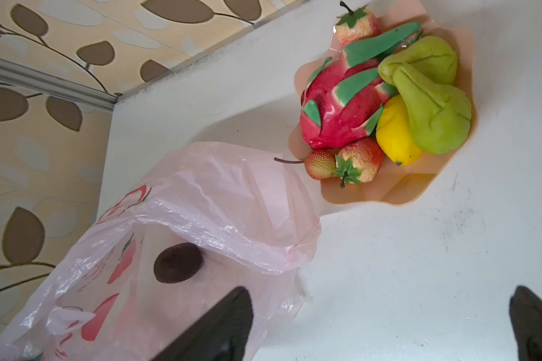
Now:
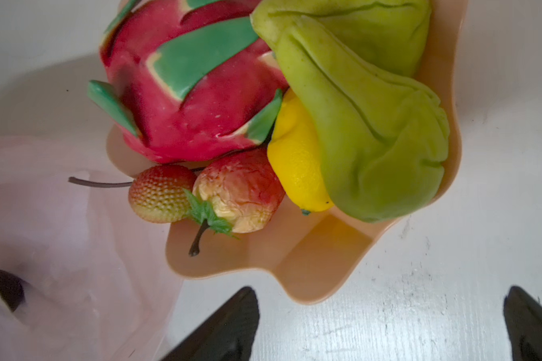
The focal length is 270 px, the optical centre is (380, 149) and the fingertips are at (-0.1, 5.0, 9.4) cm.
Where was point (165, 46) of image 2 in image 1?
[339, 83]
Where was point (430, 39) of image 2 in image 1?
[458, 70]
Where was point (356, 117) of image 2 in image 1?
[428, 99]
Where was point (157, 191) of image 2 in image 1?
[322, 158]
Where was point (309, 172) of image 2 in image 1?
[401, 137]
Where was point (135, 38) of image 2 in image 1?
[323, 82]
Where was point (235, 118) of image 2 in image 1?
[361, 118]
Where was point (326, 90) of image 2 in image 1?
[415, 90]
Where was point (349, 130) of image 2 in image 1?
[426, 104]
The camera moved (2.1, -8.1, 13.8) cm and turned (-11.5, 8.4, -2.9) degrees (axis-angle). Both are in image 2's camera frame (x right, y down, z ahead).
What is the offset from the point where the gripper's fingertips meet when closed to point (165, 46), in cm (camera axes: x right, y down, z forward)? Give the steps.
Same point in image 1: (339, 83)
Lens distortion: small
Corrected for the turn = (339, 83) rotated by (11.5, -8.4, 2.9) degrees = (298, 15)
Disparity in x = 298 − 165 = 133 px
Pixels from centre = 298 − 380 = -82 px
Depth = (focal length × move right − pixels from centre × move ahead) ÷ disparity = (270 × 2.1 − (-82) × 13.8) ÷ 133 = (567 − (-1131.6)) ÷ 133 = 1698.6 ÷ 133 = 12.8 cm
Right of the camera ≈ -10.3 cm
Down from the camera ≈ -4.6 cm
Offset = (right, down, depth) − fingertips = (-10.3, -4.6, 12.8) − (-0.1, 5.0, 9.4) = (-10.2, -9.6, 3.4) cm
If I closed now, would that point be between the fingertips? no
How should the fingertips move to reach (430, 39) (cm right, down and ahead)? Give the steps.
Same point in image 1: (458, 70)
Lens distortion: small, but non-square pixels can throw off triangulation
Estimated depth ≈ 15.3 cm
Right of the camera ≈ 2.8 cm
Down from the camera ≈ -5.8 cm
Offset = (right, down, depth) − fingertips = (2.8, -5.8, 15.3) − (-0.1, 5.0, 9.4) = (2.9, -10.8, 5.9) cm
If I closed now, would that point be between the fingertips? no
